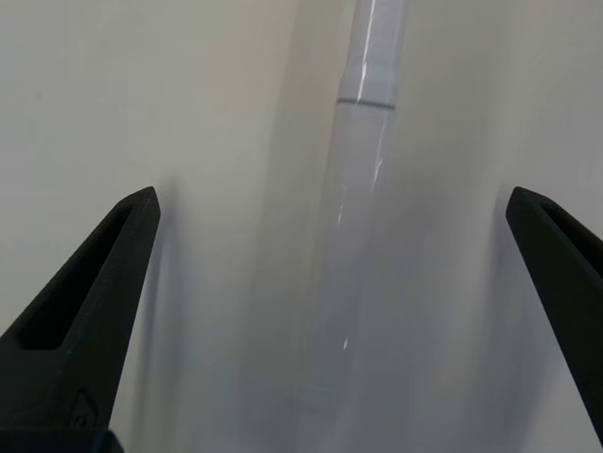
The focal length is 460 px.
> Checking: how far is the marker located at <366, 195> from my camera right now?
137 millimeters.
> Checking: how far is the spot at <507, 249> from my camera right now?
139 millimeters.
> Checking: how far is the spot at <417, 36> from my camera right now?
128 millimeters.
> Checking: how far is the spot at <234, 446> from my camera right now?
153 millimeters.
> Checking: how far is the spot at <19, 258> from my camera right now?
143 millimeters.
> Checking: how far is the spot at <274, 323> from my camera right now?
145 millimeters.
